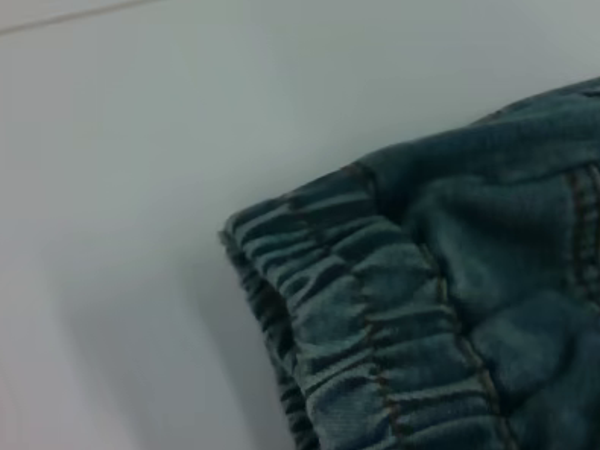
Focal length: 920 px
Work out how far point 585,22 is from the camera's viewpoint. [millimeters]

329 mm

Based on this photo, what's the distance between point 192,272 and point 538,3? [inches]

6.5 in

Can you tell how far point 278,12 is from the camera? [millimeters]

320 mm

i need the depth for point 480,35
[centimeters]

32.0 cm

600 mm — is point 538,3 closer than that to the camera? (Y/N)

Y

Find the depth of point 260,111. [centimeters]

29.3 cm

